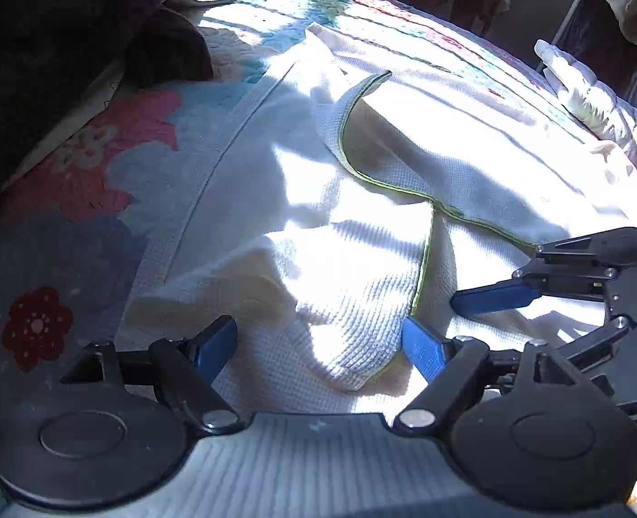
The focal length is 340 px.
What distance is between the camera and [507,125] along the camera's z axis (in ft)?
1.18

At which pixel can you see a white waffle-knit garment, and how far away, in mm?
(469, 166), 271 mm

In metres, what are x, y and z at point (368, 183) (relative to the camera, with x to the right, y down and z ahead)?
(0.035, -0.052, 0.229)

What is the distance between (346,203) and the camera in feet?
0.71

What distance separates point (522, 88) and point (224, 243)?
664 mm

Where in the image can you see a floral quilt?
[85, 189]

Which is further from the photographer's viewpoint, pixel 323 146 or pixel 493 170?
pixel 493 170

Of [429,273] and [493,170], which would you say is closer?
[429,273]

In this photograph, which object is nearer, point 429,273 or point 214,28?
point 429,273

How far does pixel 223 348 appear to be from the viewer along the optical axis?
12.7 cm

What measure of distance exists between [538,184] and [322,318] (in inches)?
11.40

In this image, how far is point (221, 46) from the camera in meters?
0.31

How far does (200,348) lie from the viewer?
0.11 metres

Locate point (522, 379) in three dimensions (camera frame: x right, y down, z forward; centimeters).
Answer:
(5.3, 3.2, 7.3)

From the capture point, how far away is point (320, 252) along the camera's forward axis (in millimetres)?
173

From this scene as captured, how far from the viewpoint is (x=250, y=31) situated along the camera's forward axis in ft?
1.15

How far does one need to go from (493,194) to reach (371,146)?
0.12 m

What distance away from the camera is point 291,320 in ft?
0.53

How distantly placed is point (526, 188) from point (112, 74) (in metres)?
0.40
